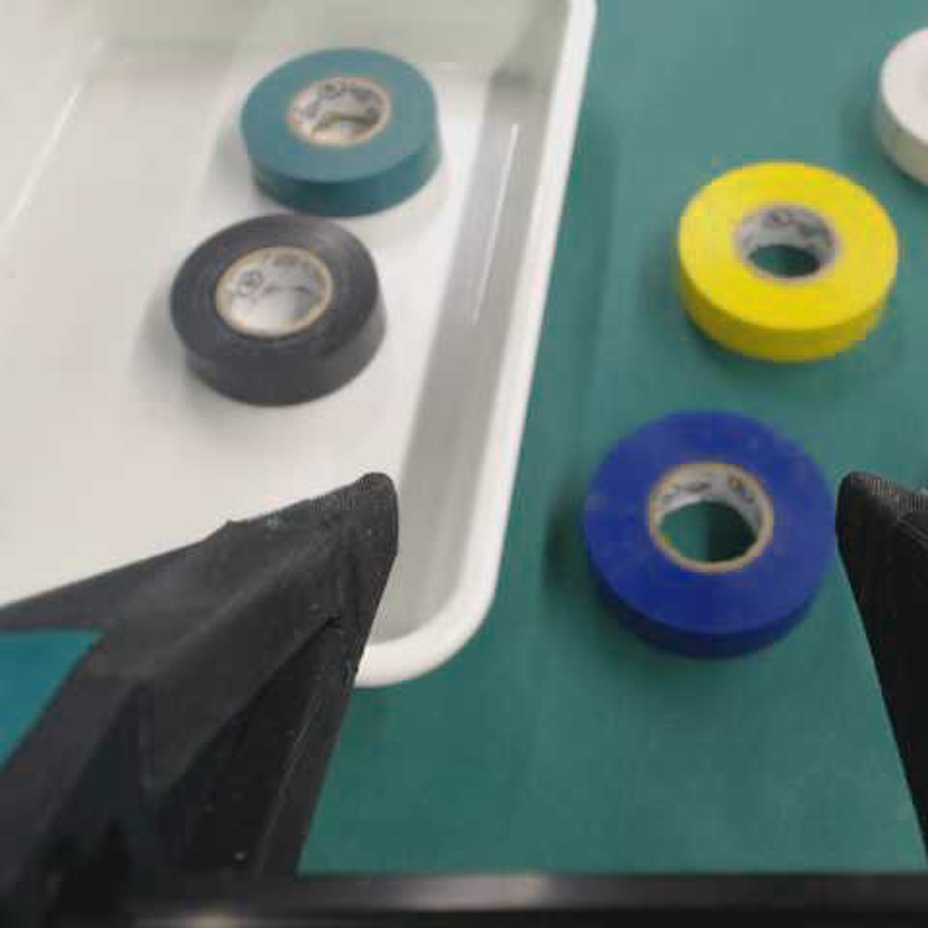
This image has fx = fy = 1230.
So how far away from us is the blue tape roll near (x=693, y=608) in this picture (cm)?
I'd say 34.6 centimetres.
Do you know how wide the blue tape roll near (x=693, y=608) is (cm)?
About 7.3 centimetres.
